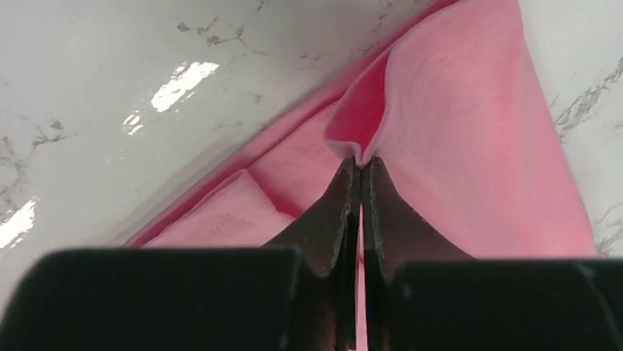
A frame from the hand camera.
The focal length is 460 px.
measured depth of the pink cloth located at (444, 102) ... 19.1 centimetres
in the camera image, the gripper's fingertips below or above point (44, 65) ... below
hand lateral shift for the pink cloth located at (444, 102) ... 3.4 centimetres to the right
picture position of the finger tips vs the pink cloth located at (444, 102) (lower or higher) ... lower
